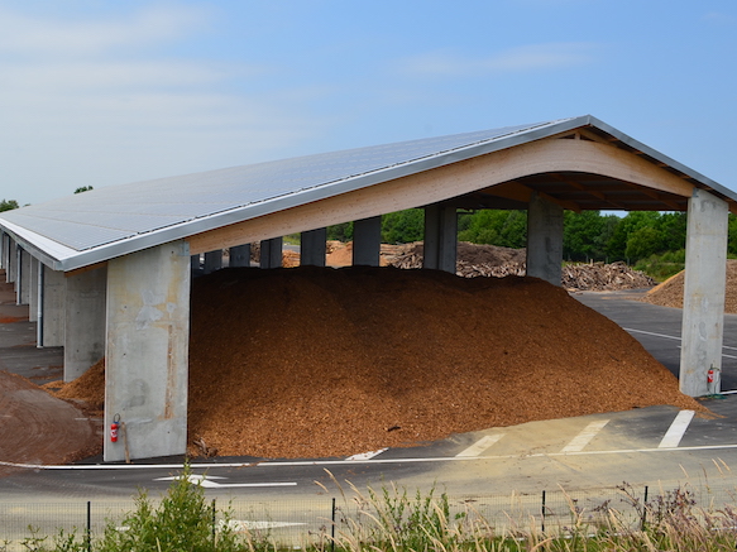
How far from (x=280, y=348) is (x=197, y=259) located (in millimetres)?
37018

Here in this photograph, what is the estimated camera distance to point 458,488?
12302 mm

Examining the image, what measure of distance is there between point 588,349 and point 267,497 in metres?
10.8

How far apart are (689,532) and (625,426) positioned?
1005 cm

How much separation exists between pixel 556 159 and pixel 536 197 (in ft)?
27.5

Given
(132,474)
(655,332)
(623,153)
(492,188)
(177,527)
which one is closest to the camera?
(177,527)

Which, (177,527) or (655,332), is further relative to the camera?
(655,332)

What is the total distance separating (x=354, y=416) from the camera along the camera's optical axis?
15.2m

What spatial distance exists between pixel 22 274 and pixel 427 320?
25.1 metres

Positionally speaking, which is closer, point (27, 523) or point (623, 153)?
point (27, 523)

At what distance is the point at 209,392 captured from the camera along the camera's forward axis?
51.3 feet

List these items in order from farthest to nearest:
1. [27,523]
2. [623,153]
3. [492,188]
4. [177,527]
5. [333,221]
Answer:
1. [492,188]
2. [623,153]
3. [333,221]
4. [27,523]
5. [177,527]

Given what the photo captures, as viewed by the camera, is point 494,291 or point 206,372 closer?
point 206,372

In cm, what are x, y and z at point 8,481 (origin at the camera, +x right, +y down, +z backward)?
(-578, 331, -1254)

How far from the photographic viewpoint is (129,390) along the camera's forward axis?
13465mm

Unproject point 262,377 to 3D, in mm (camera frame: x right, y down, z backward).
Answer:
(-2149, 2048, -15742)

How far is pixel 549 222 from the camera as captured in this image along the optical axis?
87.5ft

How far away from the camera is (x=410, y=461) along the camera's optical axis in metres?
13.7

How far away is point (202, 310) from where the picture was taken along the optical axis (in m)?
19.4

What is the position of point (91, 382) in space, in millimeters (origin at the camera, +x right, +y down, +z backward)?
(-6684, 2564, -18829)

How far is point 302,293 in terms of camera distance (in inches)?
715

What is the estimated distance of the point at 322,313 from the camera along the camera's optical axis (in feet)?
58.4

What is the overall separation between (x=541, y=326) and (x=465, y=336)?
2.56 m
